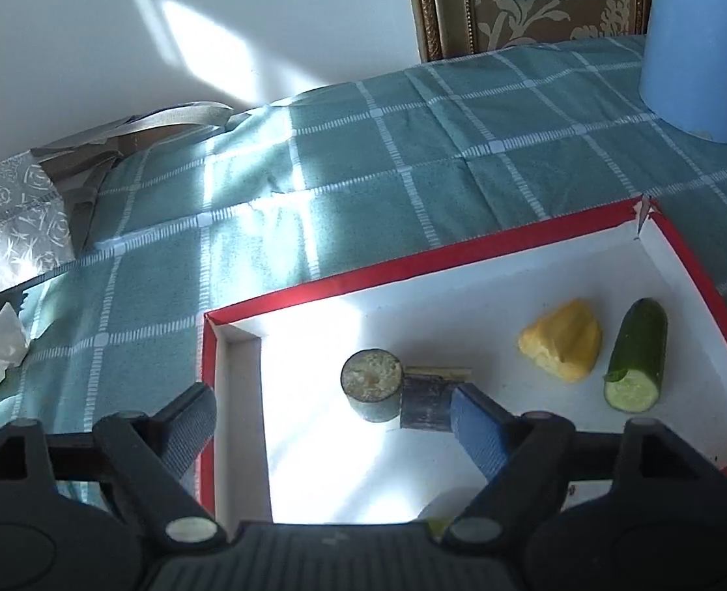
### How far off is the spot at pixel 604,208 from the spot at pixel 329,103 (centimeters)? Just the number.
32.6

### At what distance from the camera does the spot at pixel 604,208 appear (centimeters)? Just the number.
30.0

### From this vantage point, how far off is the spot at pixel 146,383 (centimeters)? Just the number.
31.5

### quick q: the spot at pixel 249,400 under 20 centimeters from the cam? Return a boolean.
False

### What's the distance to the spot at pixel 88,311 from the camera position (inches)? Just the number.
14.5

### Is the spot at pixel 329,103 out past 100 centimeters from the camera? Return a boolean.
False

